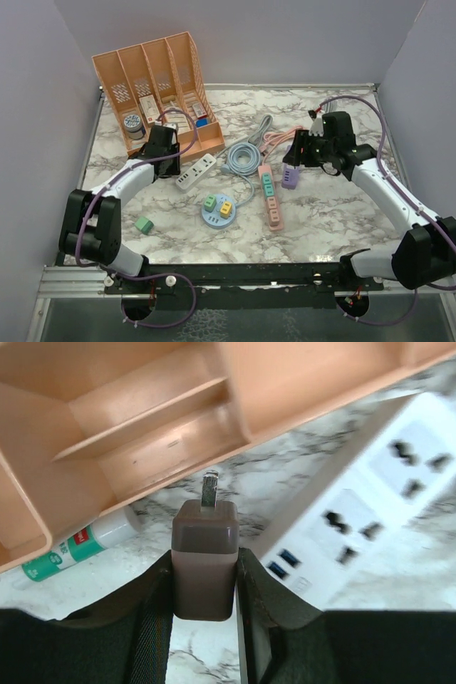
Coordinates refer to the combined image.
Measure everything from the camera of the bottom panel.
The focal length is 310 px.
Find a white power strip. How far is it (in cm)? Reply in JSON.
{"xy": [380, 492], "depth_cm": 16.2}
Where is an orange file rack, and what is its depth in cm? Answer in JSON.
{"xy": [131, 427], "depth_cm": 12.9}
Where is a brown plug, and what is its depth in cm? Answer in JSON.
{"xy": [205, 533], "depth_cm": 11.8}
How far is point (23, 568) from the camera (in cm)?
17.7
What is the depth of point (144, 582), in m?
0.099
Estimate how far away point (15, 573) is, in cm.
19.4
